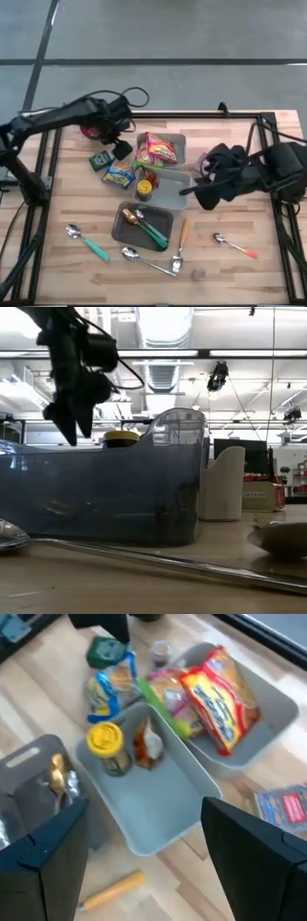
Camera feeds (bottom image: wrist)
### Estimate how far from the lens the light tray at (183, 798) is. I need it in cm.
44.2 centimeters

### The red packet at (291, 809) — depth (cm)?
38.6 centimeters

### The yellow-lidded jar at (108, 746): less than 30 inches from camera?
yes

